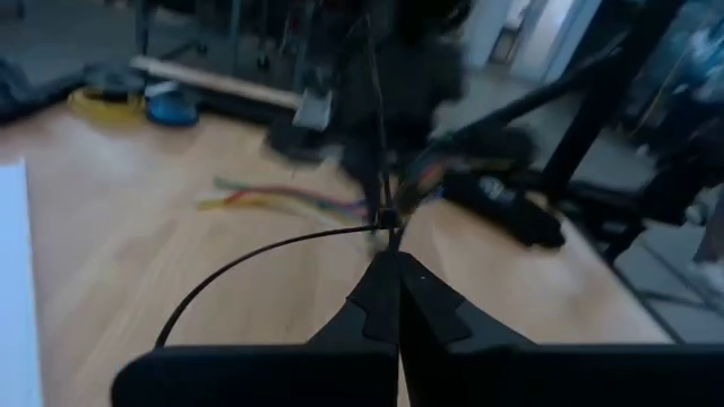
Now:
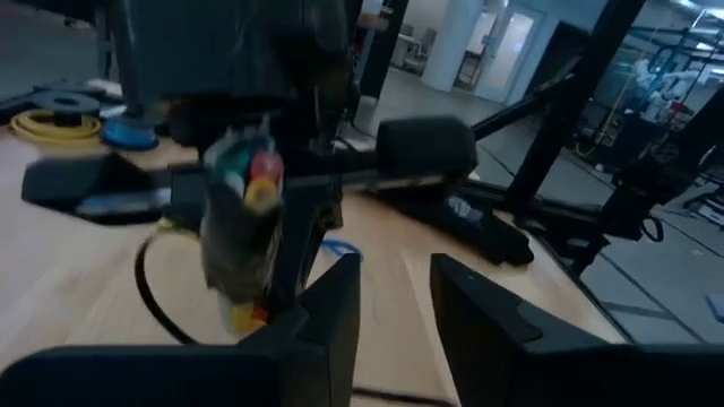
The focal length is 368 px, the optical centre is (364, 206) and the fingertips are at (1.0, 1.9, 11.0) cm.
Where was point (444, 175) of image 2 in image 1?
[478, 157]
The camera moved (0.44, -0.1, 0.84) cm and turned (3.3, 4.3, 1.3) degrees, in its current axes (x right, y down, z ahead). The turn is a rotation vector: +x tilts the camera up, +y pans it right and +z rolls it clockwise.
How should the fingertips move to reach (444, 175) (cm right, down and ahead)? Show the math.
Match in image 1: (478, 157)
Lens distortion: small
With the camera's turn undone = (478, 157) rotated by (-3.3, -4.3, -1.3) degrees = (447, 177)
Shift in x = 447 - 444 = 3 px, too small to triangulate
Estimated depth ≈ 16.4 cm
Right of the camera = (x - centre x) × depth / focal length = (444 - 364) × 16.4 / 368 = 3.6 cm
Down from the camera = (y - centre y) × depth / focal length = (175 - 206) × 16.4 / 368 = -1.4 cm
Offset = (right, down, depth) - fingertips = (3.6, -1.4, 16.4) - (1.0, 1.9, 11.0) = (2.6, -3.3, 5.4) cm
Would the fingertips close on that exact spot? no
